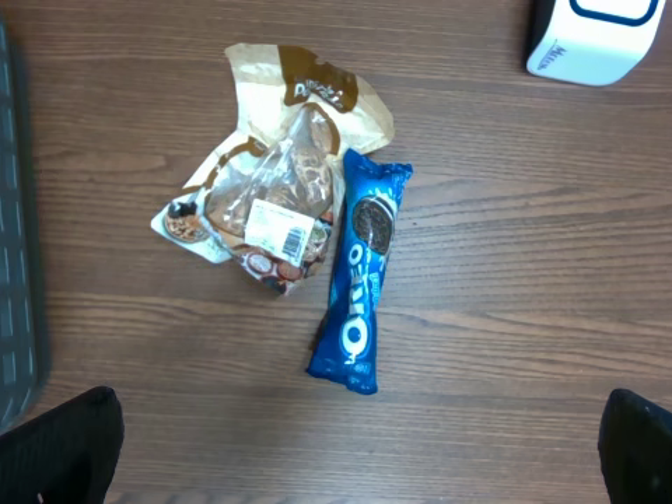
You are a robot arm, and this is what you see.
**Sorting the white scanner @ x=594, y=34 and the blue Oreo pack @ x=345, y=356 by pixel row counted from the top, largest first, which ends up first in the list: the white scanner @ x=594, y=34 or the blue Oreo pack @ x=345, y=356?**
The blue Oreo pack

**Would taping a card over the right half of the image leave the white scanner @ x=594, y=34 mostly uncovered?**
No

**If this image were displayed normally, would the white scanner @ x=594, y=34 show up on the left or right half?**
Right

